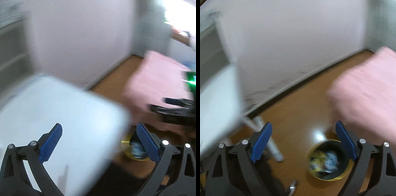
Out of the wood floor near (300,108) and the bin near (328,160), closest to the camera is the bin.
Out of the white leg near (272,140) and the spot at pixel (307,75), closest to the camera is the white leg near (272,140).
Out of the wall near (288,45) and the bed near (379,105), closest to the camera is the bed.
